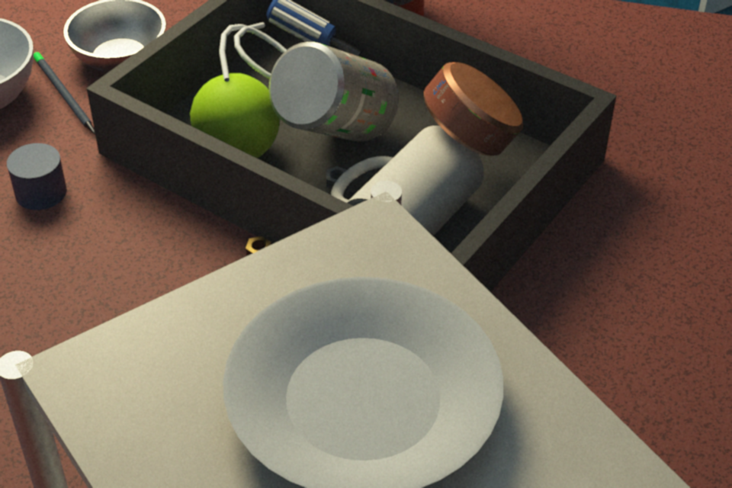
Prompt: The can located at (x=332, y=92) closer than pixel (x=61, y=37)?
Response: Yep

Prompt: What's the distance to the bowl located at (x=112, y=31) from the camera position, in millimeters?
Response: 1280 millimeters

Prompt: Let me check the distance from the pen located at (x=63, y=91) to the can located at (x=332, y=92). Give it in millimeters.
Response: 301 millimeters

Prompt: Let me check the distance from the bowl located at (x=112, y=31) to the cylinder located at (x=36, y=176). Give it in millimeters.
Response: 251 millimeters

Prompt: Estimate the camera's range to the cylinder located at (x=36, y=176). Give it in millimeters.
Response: 1085 millimeters

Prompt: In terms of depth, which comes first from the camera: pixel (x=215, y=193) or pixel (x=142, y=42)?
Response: Pixel (x=215, y=193)

